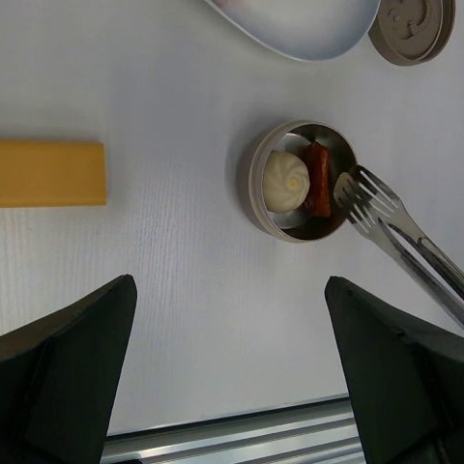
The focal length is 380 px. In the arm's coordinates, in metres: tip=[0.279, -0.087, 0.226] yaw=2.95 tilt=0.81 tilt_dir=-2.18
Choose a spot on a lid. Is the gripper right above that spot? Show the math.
Lid: pixel (412, 29)
Where the gripper would land: (141, 225)
Error right in the image: about 0.304 m
Error up in the image: about 0.216 m
Image right, in the arm's axes = (cos(yaw), sin(yaw)) = (cos(2.95), sin(2.95)) = (-0.982, 0.190)
Image up, in the arm's axes = (-sin(yaw), cos(yaw)) = (-0.190, -0.982)
Move = error right * image right + error up * image up = 0.304 * (-0.982, 0.190) + 0.216 * (-0.190, -0.982) = (-0.340, -0.154) m
Goal = tip + move = (0.279, -0.087) + (-0.340, -0.154) = (-0.061, -0.241) m
Distance to move = sqrt((-0.340)^2 + (-0.154)^2) = 0.373 m
Lined up (within 0.02 m)? 0.373 >= 0.02, so no
